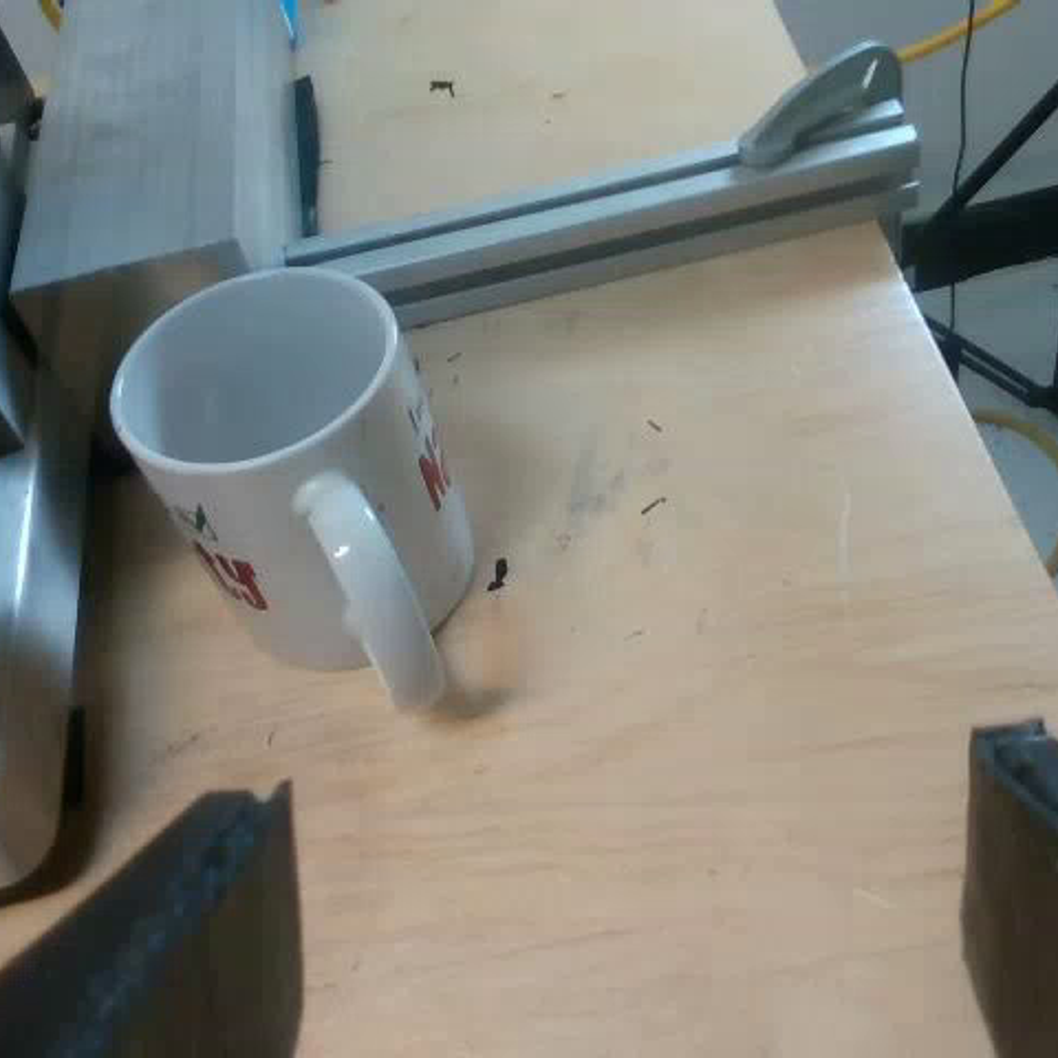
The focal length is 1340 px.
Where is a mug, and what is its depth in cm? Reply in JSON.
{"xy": [283, 463], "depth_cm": 34.4}
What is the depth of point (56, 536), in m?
0.421
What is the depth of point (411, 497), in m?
0.381
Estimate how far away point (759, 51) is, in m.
0.596
